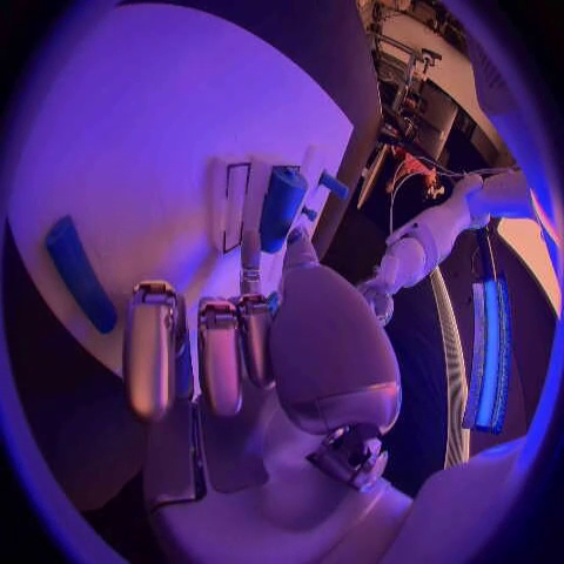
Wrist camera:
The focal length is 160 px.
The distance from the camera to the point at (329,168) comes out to 221mm.
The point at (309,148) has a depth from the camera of 148mm.
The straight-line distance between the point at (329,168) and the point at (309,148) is 92mm.
